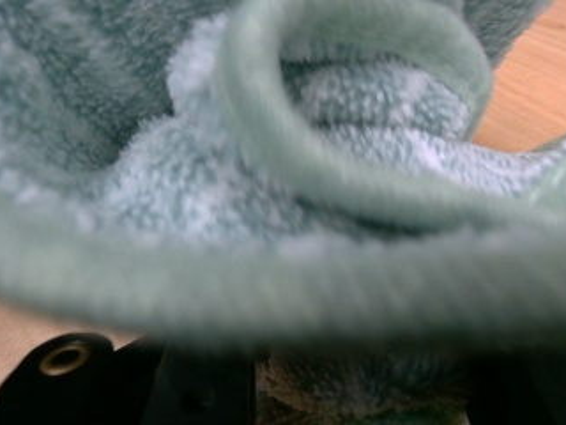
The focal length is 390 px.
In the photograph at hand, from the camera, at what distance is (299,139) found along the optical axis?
0.236ft

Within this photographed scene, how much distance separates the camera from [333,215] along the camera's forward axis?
73 millimetres

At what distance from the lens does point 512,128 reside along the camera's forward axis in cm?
15.9

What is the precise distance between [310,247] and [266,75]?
0.03m

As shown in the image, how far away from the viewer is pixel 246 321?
0.209 feet

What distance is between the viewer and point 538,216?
7.1 centimetres

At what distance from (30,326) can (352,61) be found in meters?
0.12

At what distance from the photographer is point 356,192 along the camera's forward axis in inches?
2.81

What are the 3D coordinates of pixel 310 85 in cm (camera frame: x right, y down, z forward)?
(0.5, -2.5, 7.5)

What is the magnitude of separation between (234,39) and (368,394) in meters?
0.07

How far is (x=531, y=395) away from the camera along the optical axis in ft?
0.17

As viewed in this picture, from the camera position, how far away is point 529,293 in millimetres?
62

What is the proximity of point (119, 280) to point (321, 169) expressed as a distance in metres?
0.04

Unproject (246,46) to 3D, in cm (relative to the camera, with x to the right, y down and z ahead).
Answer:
(-0.7, -3.1, 7.2)

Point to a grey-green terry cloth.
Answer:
(289, 177)
